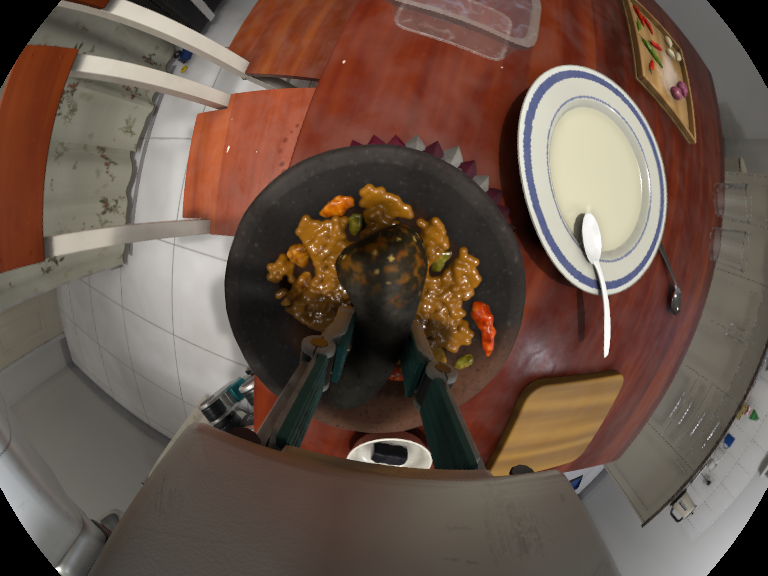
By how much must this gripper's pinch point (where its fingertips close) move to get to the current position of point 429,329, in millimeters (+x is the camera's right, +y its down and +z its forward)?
(38, -3, 24)

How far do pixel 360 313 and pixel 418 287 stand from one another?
36 millimetres

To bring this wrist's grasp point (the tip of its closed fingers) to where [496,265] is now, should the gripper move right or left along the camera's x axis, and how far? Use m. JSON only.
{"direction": "right", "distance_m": 0.081}

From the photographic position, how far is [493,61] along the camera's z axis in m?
0.172

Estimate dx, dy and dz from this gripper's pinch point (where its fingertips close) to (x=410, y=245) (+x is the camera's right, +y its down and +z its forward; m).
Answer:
(0.017, -0.056, -0.039)

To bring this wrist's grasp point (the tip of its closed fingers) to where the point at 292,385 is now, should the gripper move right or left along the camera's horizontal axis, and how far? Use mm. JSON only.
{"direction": "left", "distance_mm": 33}

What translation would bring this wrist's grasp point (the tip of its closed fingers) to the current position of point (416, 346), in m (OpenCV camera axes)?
(0.023, -0.001, -0.022)

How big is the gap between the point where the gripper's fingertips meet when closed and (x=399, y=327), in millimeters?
28

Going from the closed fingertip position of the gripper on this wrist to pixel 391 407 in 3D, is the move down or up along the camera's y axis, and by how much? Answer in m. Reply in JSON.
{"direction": "down", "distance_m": 0.065}

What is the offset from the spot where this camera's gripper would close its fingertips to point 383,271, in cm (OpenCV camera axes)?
(0.4, -4.3, -4.3)

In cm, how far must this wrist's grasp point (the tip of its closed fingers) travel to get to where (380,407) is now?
7.3

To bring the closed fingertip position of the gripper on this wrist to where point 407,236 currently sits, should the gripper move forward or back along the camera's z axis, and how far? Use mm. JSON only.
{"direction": "back", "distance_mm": 38}

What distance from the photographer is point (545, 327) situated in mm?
247

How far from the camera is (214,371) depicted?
3.705 ft

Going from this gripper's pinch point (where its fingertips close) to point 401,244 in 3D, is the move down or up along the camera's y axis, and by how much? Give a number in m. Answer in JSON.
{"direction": "up", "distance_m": 0.056}

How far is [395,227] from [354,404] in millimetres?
124

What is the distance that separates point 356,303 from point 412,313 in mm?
33

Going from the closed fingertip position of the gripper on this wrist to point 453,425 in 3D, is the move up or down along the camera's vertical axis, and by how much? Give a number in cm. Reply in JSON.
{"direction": "down", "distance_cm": 1.8}

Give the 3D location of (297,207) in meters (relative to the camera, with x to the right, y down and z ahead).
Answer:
(-0.057, -0.053, 0.159)

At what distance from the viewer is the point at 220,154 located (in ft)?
1.504
